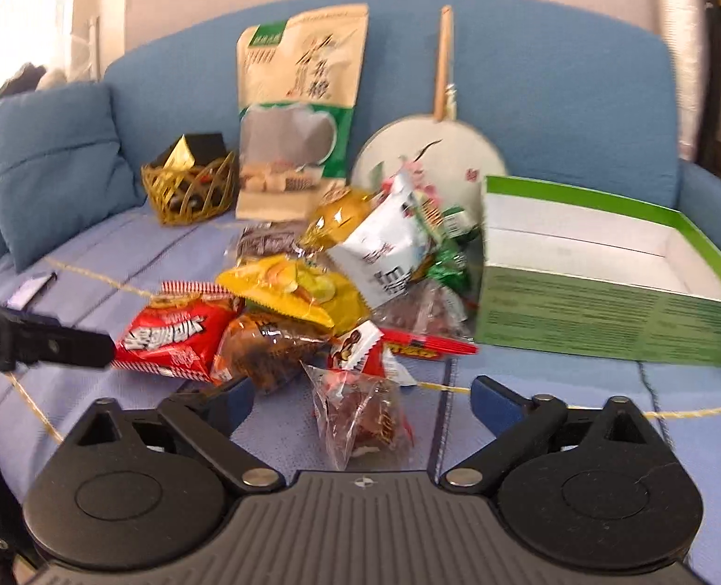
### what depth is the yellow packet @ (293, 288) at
19.3cm.

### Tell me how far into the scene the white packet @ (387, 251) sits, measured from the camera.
22.6cm.

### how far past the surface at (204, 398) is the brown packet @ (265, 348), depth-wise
9.4cm.

